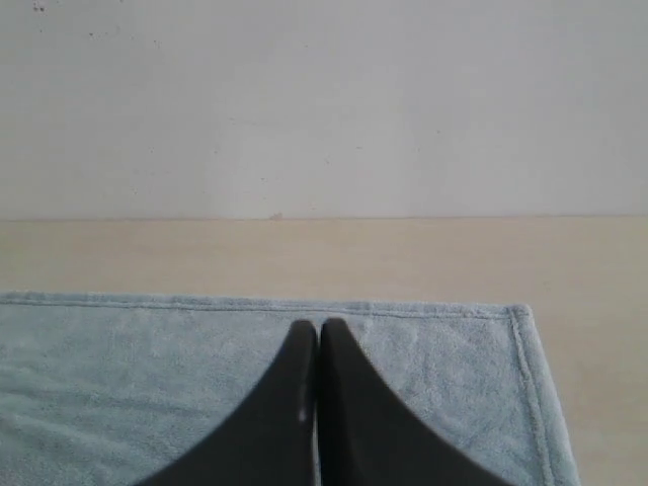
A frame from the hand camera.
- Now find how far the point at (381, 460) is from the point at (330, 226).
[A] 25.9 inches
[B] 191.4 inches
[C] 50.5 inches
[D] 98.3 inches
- A
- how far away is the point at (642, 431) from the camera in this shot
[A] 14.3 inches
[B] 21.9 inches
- A
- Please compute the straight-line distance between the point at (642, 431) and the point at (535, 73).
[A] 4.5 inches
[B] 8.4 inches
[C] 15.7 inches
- C
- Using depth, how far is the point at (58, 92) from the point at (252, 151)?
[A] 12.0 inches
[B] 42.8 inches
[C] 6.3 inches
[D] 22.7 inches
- A
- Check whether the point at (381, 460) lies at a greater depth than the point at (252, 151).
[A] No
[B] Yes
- A
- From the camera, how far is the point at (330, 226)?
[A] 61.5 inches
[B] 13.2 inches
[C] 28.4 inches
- C
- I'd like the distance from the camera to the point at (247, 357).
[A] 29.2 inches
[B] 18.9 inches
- B
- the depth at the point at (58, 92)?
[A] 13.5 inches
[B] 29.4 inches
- B
